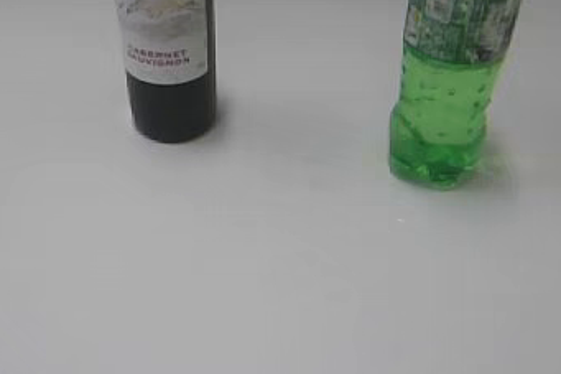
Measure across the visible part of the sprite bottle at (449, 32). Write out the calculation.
Physical span: about 5.8 cm
Endpoints: (407, 26), (509, 42)
Span in pixels = sqrt((509 - 407)^2 + (42 - 26)^2) = 103 px
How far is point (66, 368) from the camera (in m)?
0.424
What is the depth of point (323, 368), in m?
0.430
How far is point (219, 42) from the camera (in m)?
0.652
